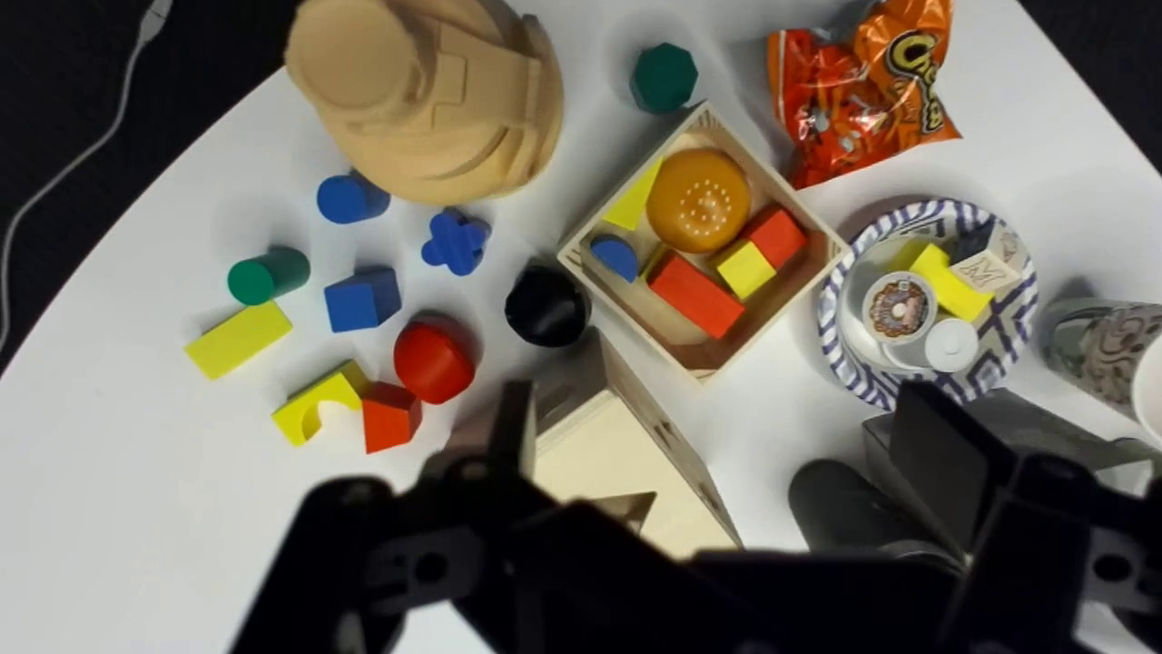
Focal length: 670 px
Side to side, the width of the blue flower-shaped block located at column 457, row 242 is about 4 cm.
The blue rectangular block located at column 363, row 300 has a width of 4 cm.
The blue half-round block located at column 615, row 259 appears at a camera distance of 44 cm.
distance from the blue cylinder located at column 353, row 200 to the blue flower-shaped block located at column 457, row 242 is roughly 7 cm
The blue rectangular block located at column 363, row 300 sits 42 cm from the camera.
